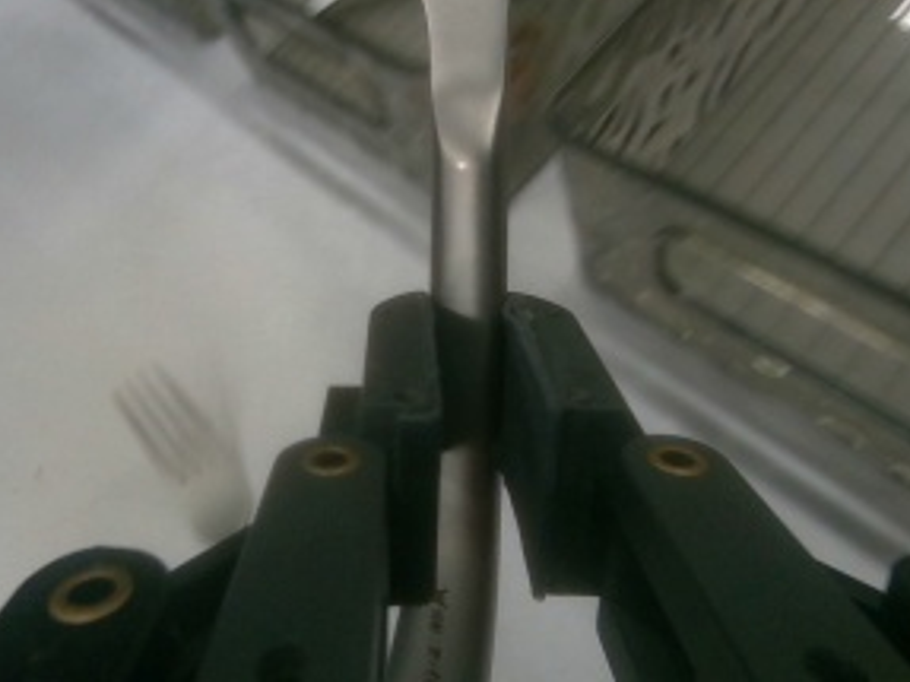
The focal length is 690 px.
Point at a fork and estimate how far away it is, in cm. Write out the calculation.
Location: (175, 439)
Edges: (161, 468), (223, 429)
Span in the image = sqrt((223 - 161)**2 + (468 - 429)**2) = 73 px
Real span ~ 2.6 cm
Depth = focal length * real span / span in the image = 690 * 2.6 / 73 = 24.6 cm
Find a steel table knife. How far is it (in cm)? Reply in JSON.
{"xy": [467, 239], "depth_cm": 8.4}
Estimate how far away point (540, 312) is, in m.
0.09
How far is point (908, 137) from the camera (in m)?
0.21
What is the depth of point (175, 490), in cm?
23.5
